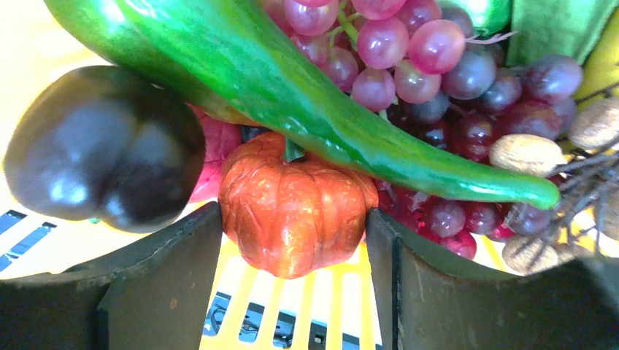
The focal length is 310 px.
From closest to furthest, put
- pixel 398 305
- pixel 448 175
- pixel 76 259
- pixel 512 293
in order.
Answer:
pixel 512 293, pixel 398 305, pixel 448 175, pixel 76 259

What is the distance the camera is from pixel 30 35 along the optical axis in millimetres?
122

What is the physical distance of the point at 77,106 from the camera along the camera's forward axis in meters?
0.100

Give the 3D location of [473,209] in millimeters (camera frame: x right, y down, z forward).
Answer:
(85, 18, 158)

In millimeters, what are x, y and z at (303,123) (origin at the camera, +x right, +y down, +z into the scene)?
(-1, -17, 107)

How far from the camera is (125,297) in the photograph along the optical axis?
0.226 feet

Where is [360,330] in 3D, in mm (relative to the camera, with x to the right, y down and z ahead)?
(25, 72, 142)

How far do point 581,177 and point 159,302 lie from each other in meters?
0.170

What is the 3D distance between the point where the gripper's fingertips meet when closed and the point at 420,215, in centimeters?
6.2

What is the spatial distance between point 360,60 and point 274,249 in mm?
86

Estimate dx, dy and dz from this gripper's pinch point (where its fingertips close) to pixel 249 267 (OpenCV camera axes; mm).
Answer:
(-23, 30, 9)

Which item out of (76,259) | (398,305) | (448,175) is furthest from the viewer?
(76,259)

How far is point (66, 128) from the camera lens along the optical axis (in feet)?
0.320

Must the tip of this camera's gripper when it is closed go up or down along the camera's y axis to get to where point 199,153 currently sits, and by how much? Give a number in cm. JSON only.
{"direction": "up", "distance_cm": 2.6}

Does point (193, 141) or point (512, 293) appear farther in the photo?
point (193, 141)

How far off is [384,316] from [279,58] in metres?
0.094

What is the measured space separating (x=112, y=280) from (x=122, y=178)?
50mm

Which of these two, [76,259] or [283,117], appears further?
[76,259]

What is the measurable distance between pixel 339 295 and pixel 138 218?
0.327 ft

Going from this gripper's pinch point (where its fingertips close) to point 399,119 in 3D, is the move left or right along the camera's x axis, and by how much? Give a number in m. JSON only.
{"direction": "right", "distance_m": 0.050}

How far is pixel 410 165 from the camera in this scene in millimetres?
117

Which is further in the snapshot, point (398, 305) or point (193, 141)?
point (193, 141)

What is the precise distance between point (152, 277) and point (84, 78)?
2.93 inches

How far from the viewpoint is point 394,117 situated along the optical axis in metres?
0.147

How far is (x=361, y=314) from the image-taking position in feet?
0.488

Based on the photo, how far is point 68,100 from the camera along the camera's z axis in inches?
3.96

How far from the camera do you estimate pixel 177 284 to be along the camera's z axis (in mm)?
96
